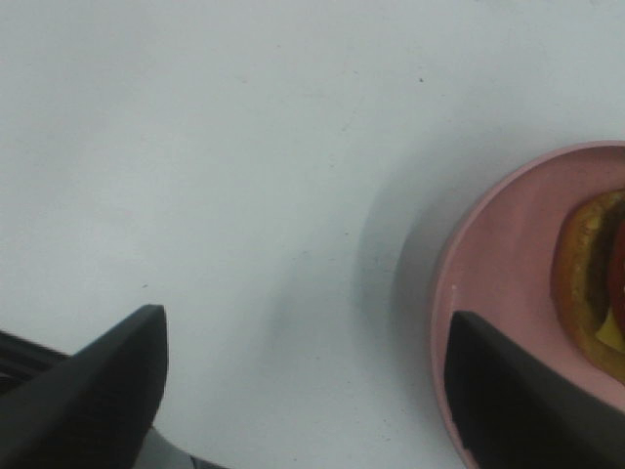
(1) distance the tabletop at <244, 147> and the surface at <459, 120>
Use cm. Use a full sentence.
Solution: The actual distance between the tabletop at <244, 147> and the surface at <459, 120> is close to 11.9 cm.
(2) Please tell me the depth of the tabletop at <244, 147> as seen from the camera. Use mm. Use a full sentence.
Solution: The distance from the camera to the tabletop at <244, 147> is 258 mm.
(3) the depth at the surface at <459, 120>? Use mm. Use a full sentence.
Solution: The surface at <459, 120> lies at roughly 272 mm from the camera.
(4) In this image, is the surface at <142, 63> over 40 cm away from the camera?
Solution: no
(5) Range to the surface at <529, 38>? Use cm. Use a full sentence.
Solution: Relative to the camera, the surface at <529, 38> sits at a depth of 28.3 cm.
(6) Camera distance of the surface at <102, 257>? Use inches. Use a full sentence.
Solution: In this image, the depth of the surface at <102, 257> is roughly 10.0 in.
